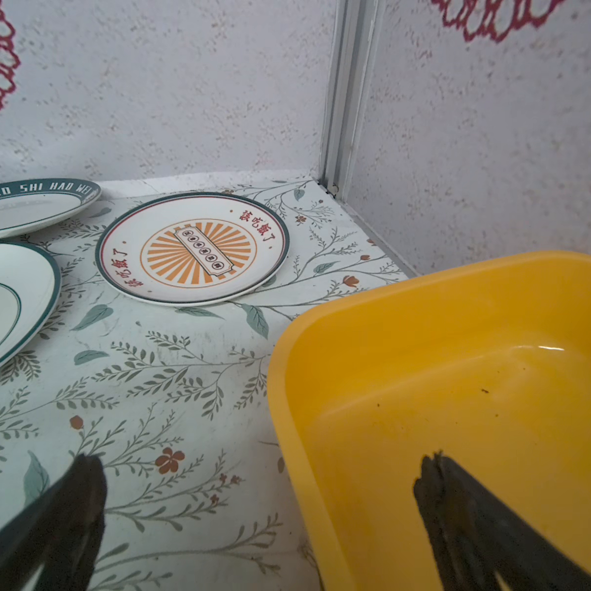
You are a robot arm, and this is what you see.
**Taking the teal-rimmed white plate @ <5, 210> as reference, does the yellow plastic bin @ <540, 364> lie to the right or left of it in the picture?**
Right

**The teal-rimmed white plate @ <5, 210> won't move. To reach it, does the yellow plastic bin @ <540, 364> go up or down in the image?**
Up

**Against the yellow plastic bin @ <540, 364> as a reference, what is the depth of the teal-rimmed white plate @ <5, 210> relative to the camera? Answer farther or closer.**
Farther

